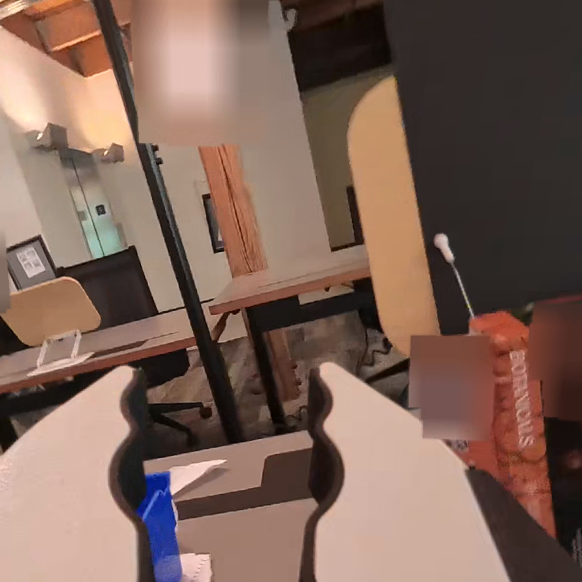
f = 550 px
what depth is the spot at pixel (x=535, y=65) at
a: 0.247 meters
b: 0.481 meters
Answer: b: 0.481 meters
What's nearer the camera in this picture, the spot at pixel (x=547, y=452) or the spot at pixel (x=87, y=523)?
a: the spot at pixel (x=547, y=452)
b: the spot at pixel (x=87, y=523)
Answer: b: the spot at pixel (x=87, y=523)
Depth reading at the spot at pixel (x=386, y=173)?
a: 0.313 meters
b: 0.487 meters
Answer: b: 0.487 meters
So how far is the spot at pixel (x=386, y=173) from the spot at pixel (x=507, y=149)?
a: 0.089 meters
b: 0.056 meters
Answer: a: 0.089 meters
